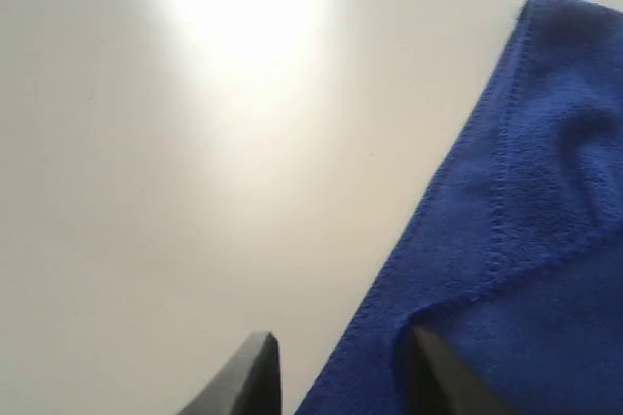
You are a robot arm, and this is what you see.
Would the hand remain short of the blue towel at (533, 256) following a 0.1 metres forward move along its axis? nope
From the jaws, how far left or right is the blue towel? right: 0.075 metres
